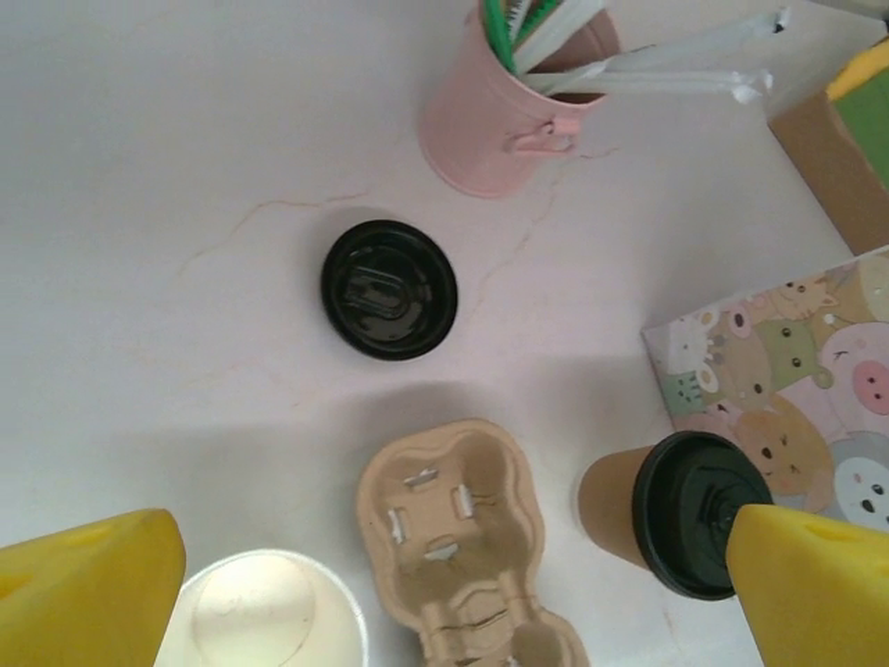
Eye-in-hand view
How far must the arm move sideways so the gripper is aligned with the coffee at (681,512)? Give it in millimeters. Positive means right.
+118
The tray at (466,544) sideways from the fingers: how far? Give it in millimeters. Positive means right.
+10
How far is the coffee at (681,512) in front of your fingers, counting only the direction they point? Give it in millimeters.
141
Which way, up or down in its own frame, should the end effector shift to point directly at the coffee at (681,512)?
down
